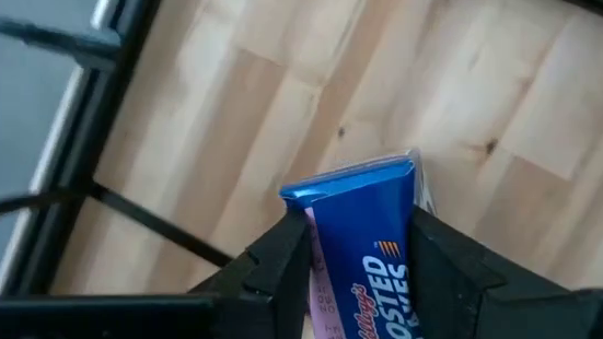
distance between the surface at <151, 284> and the surface at <509, 287>: 10 inches
farther of the surface at <150, 76> and the surface at <355, 262>: the surface at <150, 76>
the surface at <3, 66> vs the surface at <509, 287> farther: the surface at <3, 66>
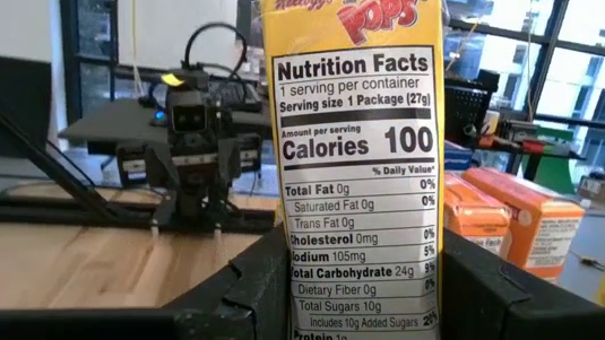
distance between the surface at <506, 18> and the surface at <480, 99>: 69 inches
farther of the surface at <532, 46> and the surface at <480, 99>: the surface at <532, 46>
the surface at <390, 306> vs the surface at <506, 18> farther: the surface at <506, 18>
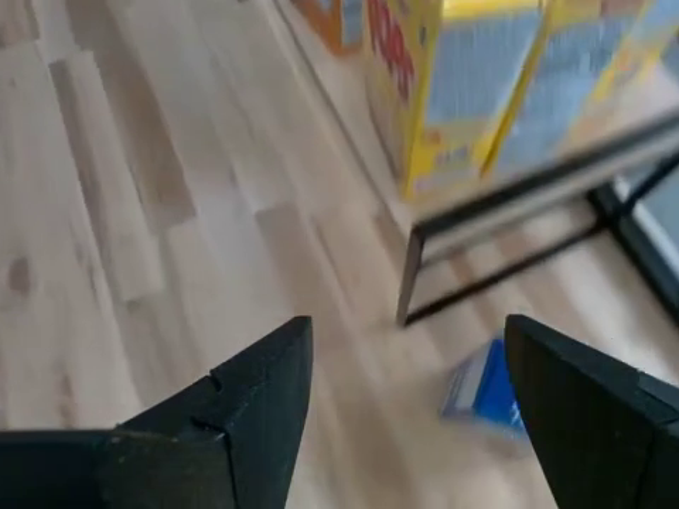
distance between the surface at <603, 163> and the surface at <234, 352>: 11 inches
farther of the surface at <603, 163> and the surface at <333, 180>: the surface at <333, 180>
the surface at <354, 85> vs the surface at <228, 352> farther: the surface at <228, 352>
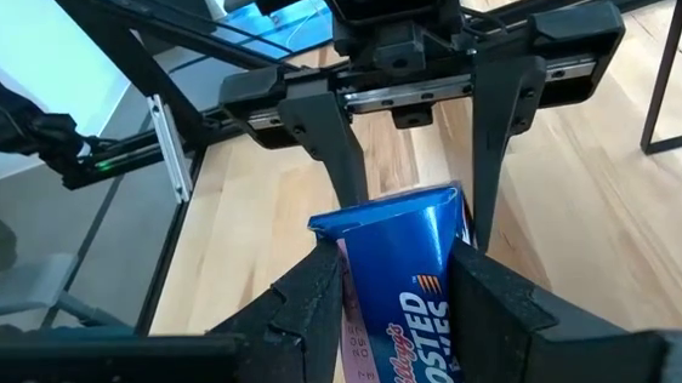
distance between the surface at <294, 327> and the surface at <198, 205>: 20 inches
farther of the surface at <381, 61> and the surface at <109, 216>: the surface at <109, 216>
the surface at <294, 327> vs the surface at <569, 235> farther: the surface at <569, 235>
